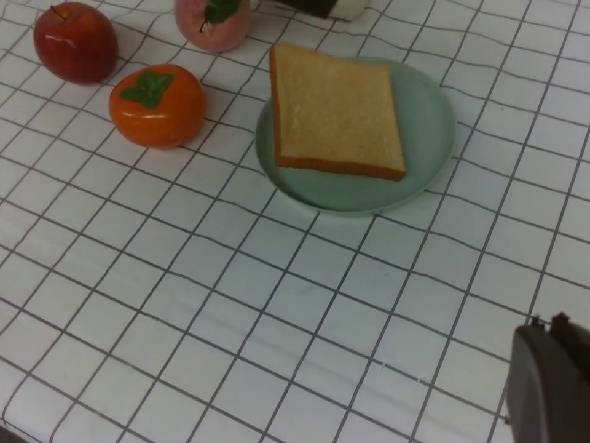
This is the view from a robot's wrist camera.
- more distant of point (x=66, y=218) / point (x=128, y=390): Point (x=66, y=218)
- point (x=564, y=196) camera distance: 0.465 meters
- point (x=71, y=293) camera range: 0.493 meters
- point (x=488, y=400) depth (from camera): 0.388 meters
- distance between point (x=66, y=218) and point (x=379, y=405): 0.337 meters
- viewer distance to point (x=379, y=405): 0.398 meters
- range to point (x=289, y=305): 0.452 meters
